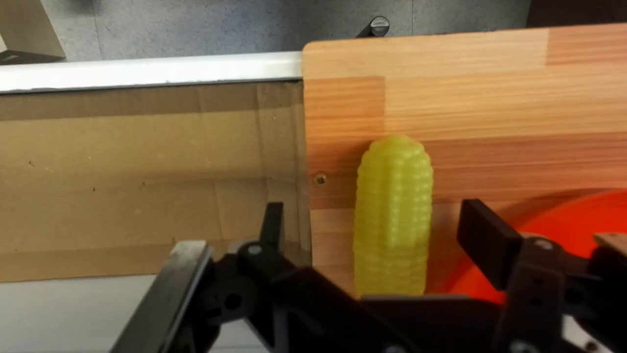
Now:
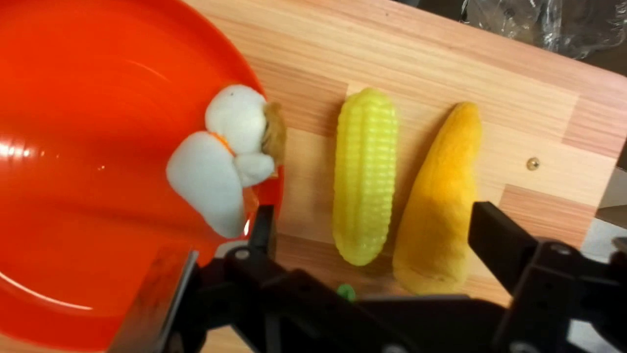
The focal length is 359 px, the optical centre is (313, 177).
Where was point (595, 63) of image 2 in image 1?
out of view
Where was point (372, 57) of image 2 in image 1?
out of view
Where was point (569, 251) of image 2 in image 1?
on the gripper
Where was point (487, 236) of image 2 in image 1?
on the gripper
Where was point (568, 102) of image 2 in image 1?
out of view
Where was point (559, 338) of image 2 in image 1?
on the gripper
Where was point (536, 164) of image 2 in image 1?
out of view
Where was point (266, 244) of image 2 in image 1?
on the gripper
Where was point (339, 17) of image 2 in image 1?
out of view
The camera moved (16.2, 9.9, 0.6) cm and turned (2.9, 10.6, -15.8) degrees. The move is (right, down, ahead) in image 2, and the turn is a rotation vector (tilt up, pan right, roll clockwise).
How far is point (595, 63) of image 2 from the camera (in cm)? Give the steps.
In image 1: out of view, so can't triangulate
Depth by eye ≈ 75.1 cm
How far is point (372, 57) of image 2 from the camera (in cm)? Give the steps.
In image 1: out of view, so can't triangulate
Depth by eye ≈ 20.1 cm
